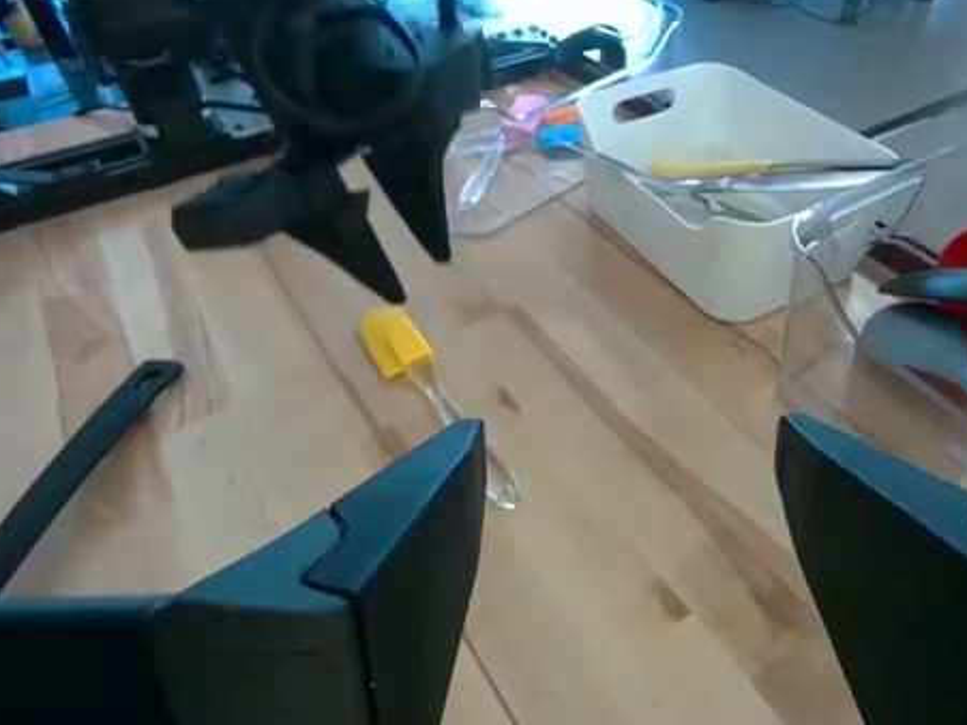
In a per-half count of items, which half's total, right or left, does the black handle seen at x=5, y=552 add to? Left.
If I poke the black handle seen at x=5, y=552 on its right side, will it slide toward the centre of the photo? No.
